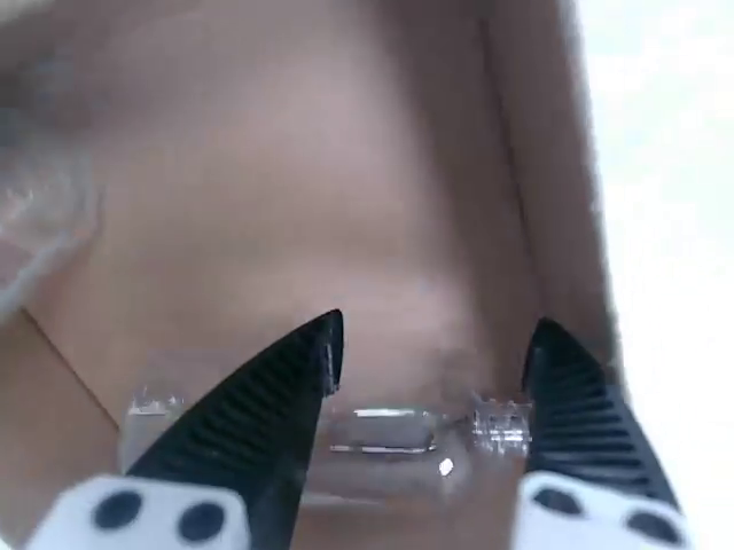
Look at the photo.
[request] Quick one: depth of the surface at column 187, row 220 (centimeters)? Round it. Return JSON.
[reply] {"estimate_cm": 16}
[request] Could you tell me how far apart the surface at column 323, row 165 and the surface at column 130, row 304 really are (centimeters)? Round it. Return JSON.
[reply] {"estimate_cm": 8}
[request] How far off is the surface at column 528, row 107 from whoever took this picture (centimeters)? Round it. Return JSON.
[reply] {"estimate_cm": 13}
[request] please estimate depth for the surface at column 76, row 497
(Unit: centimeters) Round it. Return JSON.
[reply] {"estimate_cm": 7}
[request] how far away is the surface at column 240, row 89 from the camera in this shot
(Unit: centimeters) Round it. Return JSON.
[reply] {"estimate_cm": 14}
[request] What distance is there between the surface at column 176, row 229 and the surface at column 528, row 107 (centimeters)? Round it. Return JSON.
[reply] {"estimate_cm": 11}
